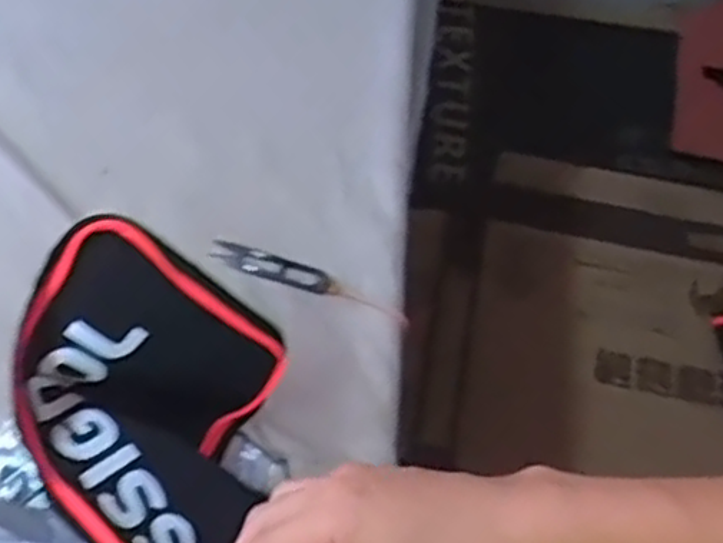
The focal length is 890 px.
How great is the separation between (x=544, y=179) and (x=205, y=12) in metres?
0.788

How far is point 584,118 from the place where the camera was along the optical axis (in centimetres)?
153.0

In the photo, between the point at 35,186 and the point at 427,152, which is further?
the point at 427,152

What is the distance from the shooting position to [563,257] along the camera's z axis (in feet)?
4.494

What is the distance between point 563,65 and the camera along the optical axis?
154.4cm

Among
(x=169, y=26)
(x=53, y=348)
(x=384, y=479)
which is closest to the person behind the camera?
(x=384, y=479)

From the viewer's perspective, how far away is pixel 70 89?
2.441 feet

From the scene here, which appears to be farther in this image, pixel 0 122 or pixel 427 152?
pixel 427 152

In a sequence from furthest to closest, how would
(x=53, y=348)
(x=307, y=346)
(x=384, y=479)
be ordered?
(x=307, y=346) → (x=53, y=348) → (x=384, y=479)

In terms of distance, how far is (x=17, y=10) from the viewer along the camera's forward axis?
769 mm

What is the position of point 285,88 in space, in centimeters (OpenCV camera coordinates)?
(-6.5, -15.6, 75.7)

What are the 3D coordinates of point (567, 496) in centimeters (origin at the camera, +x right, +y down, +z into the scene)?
(9.2, 10.1, 41.4)

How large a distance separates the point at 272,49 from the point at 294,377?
0.288m

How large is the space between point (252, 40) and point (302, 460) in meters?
0.361

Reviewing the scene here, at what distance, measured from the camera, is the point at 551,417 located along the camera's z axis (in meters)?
1.327

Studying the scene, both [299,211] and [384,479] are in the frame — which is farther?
[299,211]

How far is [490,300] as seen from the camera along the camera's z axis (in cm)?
131.5

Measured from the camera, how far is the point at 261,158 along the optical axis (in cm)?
74.3

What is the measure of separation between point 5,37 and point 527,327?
833 millimetres

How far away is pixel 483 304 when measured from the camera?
1.315 metres

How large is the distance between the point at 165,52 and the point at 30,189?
0.549 ft

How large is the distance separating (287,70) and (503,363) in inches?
27.18

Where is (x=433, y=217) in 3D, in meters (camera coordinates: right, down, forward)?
(0.102, -0.080, 1.316)
